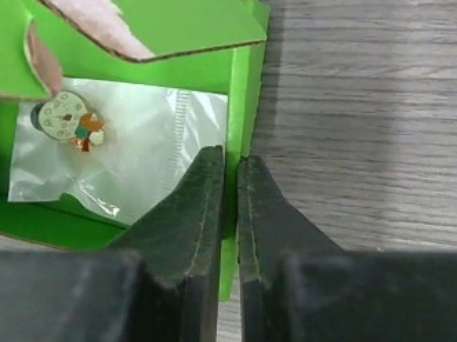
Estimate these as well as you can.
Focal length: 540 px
Determine whether the bright green paper box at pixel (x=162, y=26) is within 2 inches of the end-effector fingertips.
Options: No | Yes
Answer: No
In the photo, does the small packet appear to the left of the hand?
Options: Yes | No
Answer: Yes
